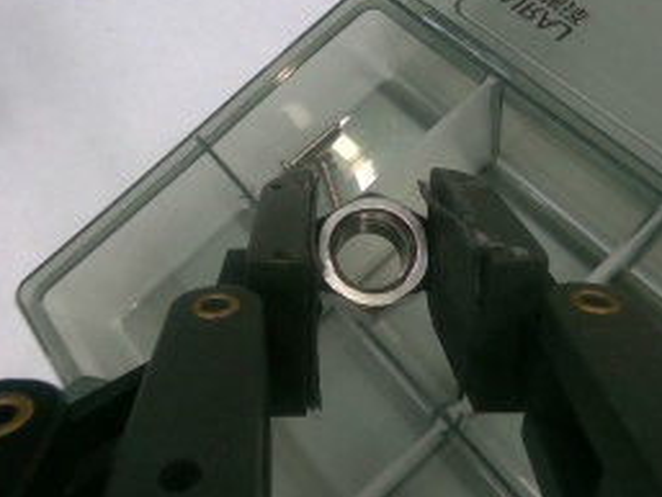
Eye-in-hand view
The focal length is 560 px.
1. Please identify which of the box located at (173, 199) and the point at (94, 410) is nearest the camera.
The point at (94, 410) is nearer the lens.
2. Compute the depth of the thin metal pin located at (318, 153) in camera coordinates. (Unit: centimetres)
The thin metal pin located at (318, 153) sits about 18.5 cm away.
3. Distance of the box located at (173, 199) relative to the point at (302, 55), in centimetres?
About 5.5 cm apart.
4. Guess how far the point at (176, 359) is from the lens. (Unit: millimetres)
Approximately 65 mm.
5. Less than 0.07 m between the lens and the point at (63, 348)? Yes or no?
No.
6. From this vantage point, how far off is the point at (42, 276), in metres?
The point at (42, 276) sits about 0.148 m away.
